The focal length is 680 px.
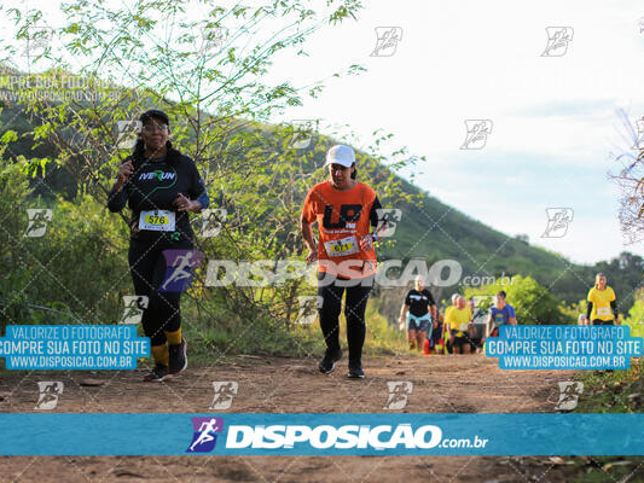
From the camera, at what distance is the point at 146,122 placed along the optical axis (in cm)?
596

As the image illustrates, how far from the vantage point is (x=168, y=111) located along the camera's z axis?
8.64 meters

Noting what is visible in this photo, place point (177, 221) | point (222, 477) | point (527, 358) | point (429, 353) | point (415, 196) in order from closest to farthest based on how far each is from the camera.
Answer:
point (222, 477) < point (177, 221) < point (527, 358) < point (415, 196) < point (429, 353)

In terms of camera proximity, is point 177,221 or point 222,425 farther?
point 177,221

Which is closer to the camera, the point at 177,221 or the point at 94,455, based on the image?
the point at 94,455

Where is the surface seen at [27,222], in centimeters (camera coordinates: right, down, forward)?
(-365, -23, 844)

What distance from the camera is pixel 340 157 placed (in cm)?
626

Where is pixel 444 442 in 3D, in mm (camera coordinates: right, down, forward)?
(691, 1139, 3877)

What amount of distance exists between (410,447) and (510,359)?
156 inches

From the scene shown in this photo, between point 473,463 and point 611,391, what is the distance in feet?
5.03

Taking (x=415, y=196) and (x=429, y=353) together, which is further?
(x=429, y=353)

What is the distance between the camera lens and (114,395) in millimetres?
5689

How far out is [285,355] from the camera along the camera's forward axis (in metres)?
9.15

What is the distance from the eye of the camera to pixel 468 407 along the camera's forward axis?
488 centimetres

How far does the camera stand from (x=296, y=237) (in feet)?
35.7

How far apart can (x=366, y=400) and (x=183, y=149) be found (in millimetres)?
4996

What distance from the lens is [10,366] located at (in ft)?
22.0

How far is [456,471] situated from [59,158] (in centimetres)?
705

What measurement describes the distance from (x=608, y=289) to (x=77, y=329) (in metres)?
8.88

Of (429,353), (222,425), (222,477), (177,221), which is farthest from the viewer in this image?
(429,353)

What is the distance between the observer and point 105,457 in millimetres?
3725

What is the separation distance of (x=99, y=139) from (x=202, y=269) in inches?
86.4

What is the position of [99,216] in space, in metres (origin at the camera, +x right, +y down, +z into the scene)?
(-3.01, -0.34, 9.24)
